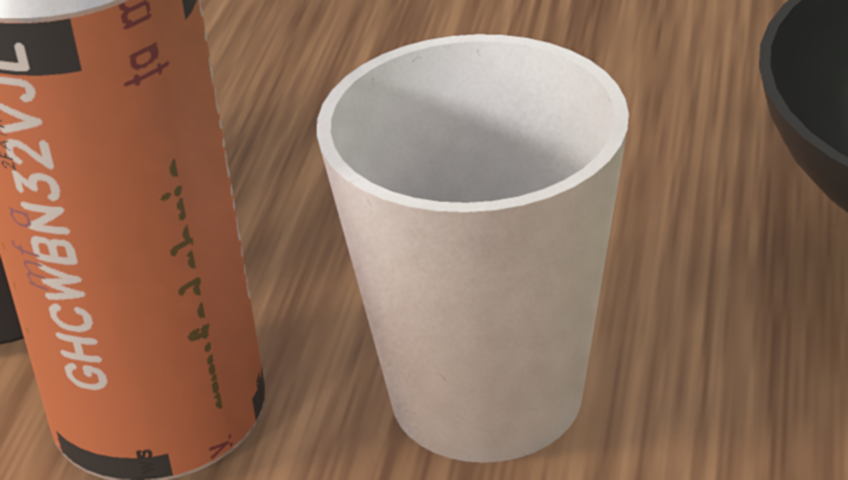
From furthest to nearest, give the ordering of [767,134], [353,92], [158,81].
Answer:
[767,134]
[353,92]
[158,81]

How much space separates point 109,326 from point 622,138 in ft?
0.384

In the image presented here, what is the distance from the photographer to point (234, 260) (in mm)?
373

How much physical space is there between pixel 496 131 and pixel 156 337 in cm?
9.5

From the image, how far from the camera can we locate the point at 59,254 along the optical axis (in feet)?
1.136

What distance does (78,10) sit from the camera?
0.311 meters

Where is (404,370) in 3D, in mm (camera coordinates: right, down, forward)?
(-4, 30, 379)

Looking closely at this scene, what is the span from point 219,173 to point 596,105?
0.085 meters

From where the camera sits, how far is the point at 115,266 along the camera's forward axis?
0.348 meters

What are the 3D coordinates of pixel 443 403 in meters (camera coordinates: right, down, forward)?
(0.004, 0.037, 0.379)

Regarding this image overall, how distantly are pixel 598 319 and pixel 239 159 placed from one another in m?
0.128

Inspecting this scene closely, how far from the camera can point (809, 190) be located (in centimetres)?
46.6

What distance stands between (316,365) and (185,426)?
0.167 ft

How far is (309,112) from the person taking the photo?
1.682 ft

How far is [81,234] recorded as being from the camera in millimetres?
342

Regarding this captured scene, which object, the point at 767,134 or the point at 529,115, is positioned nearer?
the point at 529,115

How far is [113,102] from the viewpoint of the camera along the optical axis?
325 mm

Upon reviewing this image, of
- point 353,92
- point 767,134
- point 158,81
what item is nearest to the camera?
point 158,81

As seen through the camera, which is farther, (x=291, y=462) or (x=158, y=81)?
(x=291, y=462)

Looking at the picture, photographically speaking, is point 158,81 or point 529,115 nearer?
point 158,81

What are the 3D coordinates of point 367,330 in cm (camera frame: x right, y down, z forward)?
(-1.5, 2.4, 43.1)

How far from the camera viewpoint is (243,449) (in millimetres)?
400

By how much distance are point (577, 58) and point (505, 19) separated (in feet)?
0.582
